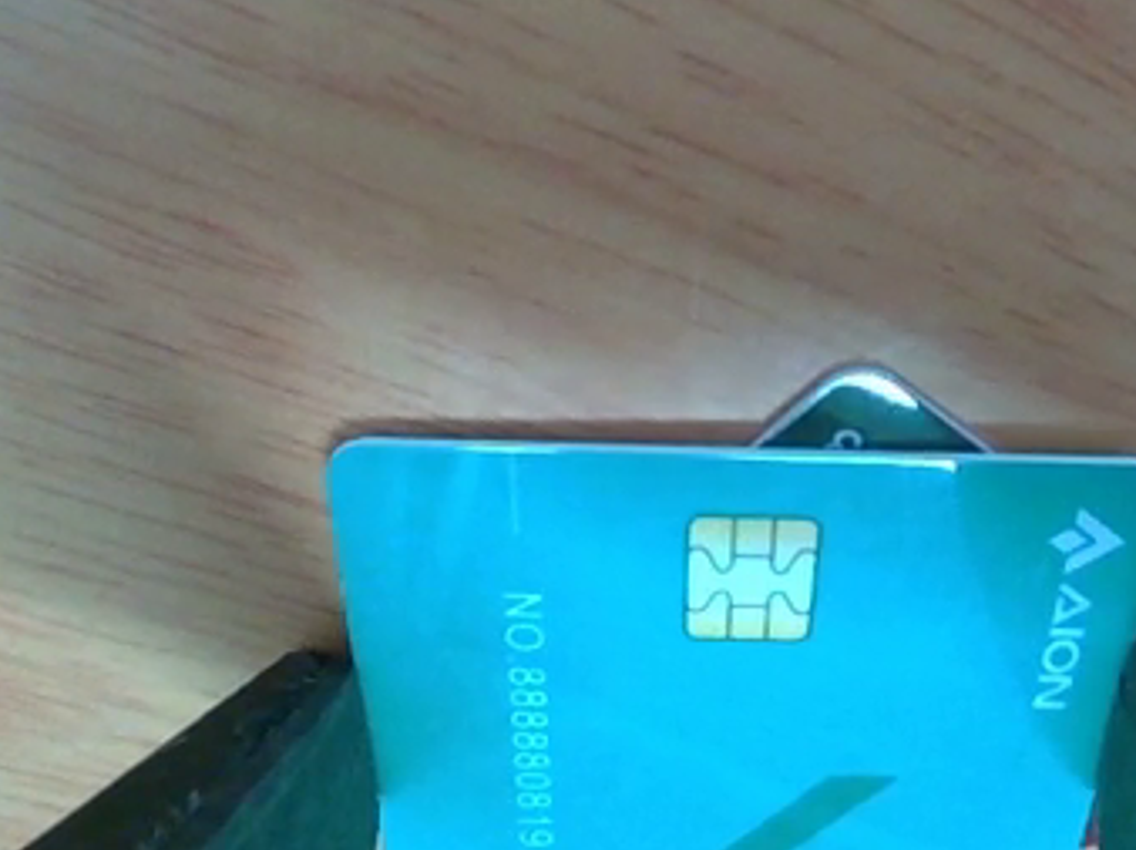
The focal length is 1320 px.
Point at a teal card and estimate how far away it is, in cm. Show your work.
Location: (741, 720)
Edges: (378, 755), (1097, 755)
Apparent size = 1097 - 378 = 719 px
Actual size ≈ 5.2 cm
Distance from the camera = focal length * actual size / apparent size = 1320 * 5.2 / 719 = 9.5 cm
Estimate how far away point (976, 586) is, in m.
0.086
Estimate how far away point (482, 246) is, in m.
0.075
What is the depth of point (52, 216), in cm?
7.3
